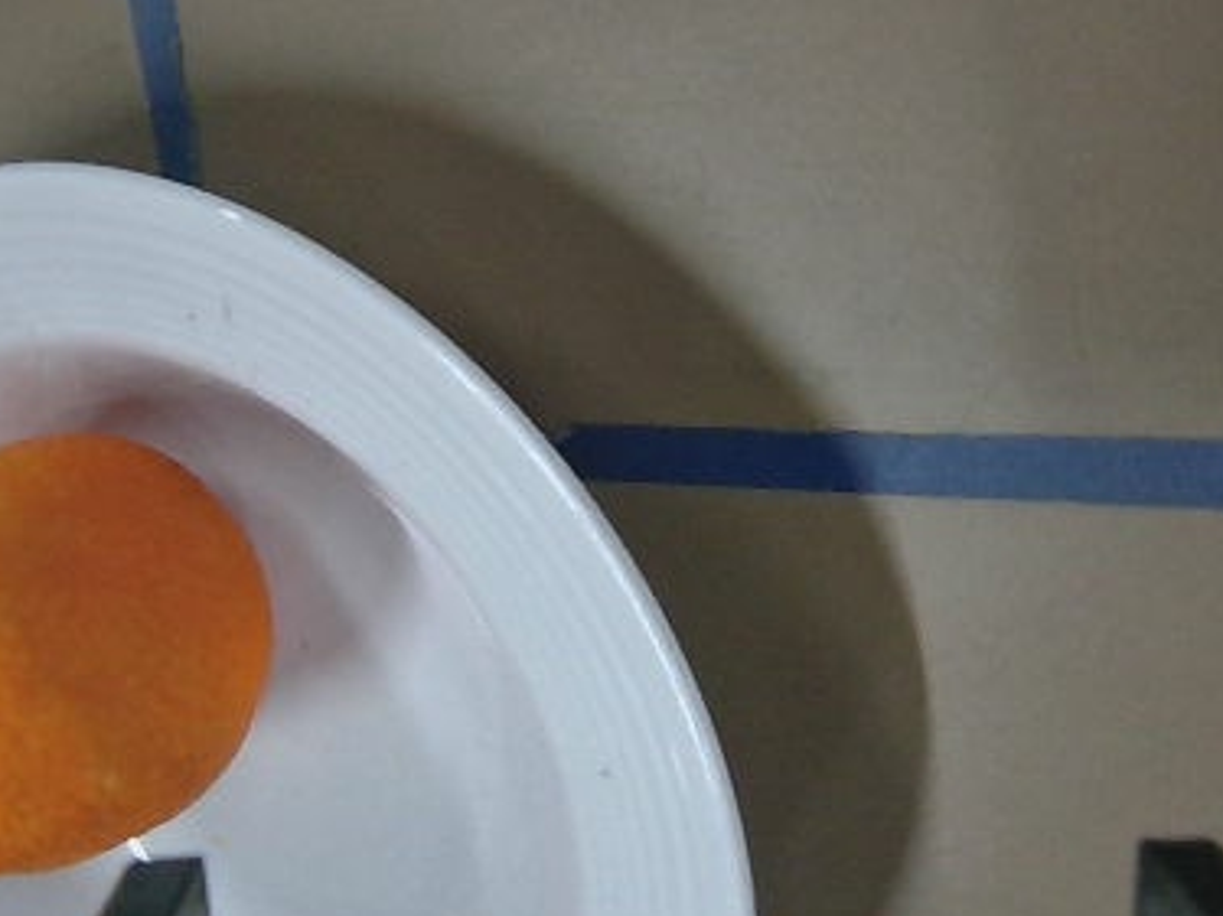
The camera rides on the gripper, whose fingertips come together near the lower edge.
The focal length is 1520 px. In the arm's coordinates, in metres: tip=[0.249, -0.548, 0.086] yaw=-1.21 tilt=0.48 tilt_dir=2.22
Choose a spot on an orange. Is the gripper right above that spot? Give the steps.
Orange: pixel (34, 647)
Where the gripper would land: (870, 596)
Error right in the picture ~ -0.112 m
Error up in the picture ~ -0.006 m
Picture right, in the arm's axes = (cos(yaw), sin(yaw)) = (cos(-1.21), sin(-1.21)) = (0.353, -0.936)
Picture up, in the arm's axes = (-sin(yaw), cos(yaw)) = (0.936, 0.353)
Move = error right * picture right + error up * picture up = -0.112 * (0.353, -0.936) + (-0.006) * (0.936, 0.353) = (-0.045, 0.103) m
New position = tip + move = (0.249, -0.548) + (-0.045, 0.103) = (0.204, -0.445) m
Length of the move = sqrt((-0.045)**2 + 0.103**2) = 0.112 m
Lined up (within 0.02 m)? 0.112 >= 0.02, so no
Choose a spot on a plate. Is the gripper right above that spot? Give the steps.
Plate: pixel (468, 839)
Where the gripper would land: (870, 596)
Error right in the picture ~ -0.070 m
Error up in the picture ~ -0.058 m
Picture right, in the arm's axes = (cos(yaw), sin(yaw)) = (cos(-1.21), sin(-1.21)) = (0.353, -0.936)
Picture up, in the arm's axes = (-sin(yaw), cos(yaw)) = (0.936, 0.353)
Move = error right * picture right + error up * picture up = -0.070 * (0.353, -0.936) + (-0.058) * (0.936, 0.353) = (-0.079, 0.045) m
New position = tip + move = (0.249, -0.548) + (-0.079, 0.045) = (0.170, -0.503) m
Length of the move = sqrt((-0.079)**2 + 0.045**2) = 0.091 m
Lined up (within 0.02 m)? 0.091 >= 0.02, so no
